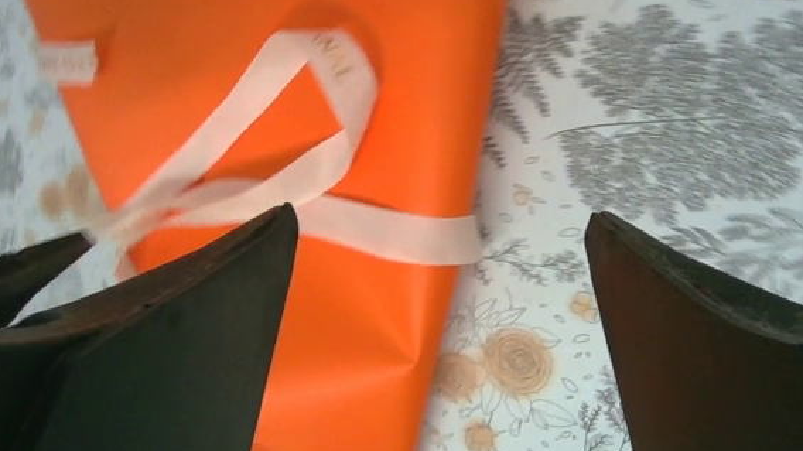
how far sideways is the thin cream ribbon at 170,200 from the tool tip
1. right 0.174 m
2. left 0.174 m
2
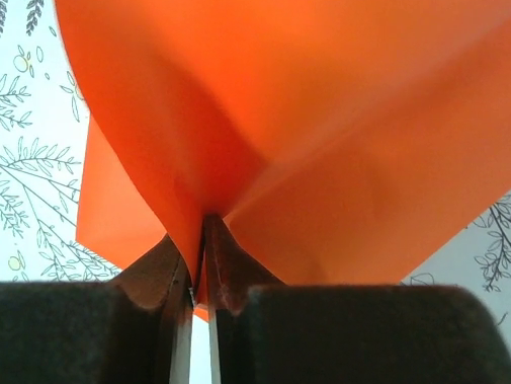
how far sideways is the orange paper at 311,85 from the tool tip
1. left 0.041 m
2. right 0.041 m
2
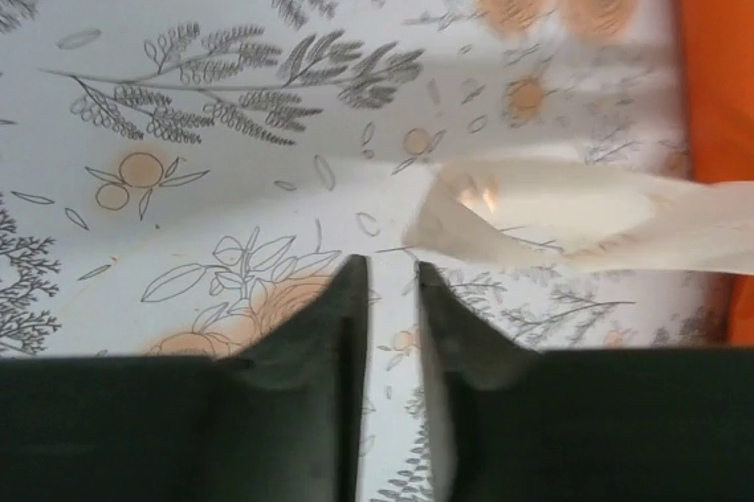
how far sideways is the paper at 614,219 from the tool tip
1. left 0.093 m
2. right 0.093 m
2
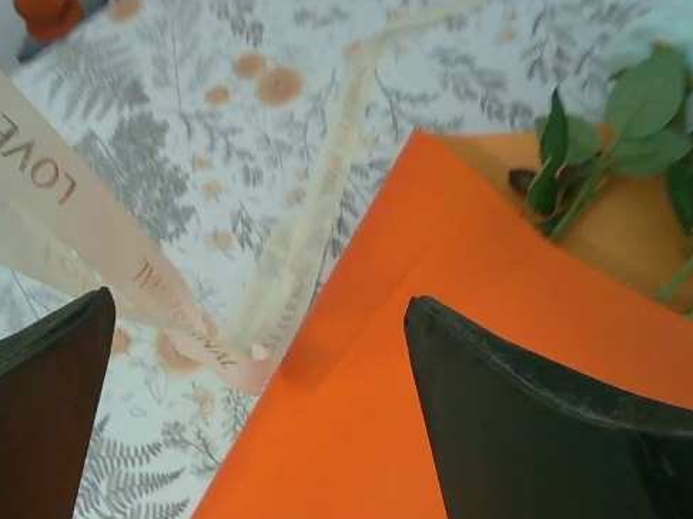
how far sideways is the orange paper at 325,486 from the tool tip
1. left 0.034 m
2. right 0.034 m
2
